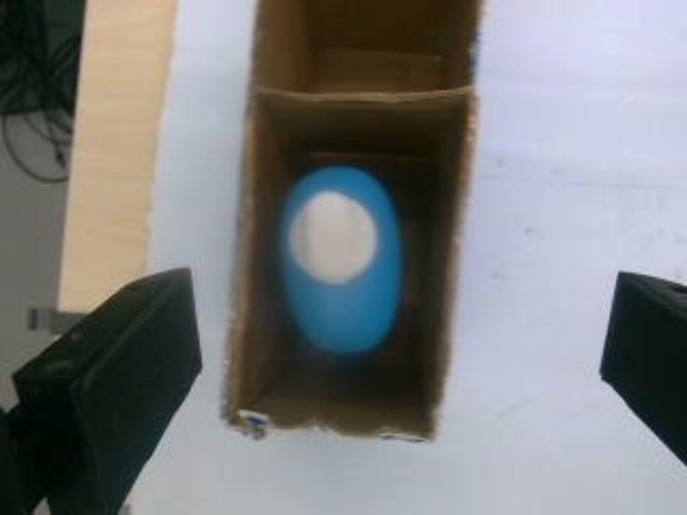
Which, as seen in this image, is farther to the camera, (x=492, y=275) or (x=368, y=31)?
(x=492, y=275)

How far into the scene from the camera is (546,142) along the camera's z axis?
0.36 meters

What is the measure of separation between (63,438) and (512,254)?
347mm

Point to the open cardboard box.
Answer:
(456,215)

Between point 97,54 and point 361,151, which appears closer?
point 361,151

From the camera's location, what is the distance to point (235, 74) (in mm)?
383

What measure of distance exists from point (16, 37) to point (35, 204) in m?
0.42

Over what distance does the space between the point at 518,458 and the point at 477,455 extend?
3.1cm

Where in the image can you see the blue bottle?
(342, 258)

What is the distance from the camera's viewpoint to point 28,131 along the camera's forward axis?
1146mm

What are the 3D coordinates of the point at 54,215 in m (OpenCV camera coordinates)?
(-0.699, -0.101, 1.129)

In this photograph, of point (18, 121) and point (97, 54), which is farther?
point (18, 121)

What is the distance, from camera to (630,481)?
351 mm

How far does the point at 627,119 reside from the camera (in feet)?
1.18

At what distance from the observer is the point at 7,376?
111.5cm

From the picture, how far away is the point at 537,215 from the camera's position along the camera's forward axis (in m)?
0.36

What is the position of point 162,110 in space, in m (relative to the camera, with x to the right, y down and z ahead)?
(-0.151, -0.123, 0.389)

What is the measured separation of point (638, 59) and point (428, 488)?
1.235 ft

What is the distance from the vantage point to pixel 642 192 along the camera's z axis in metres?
0.36
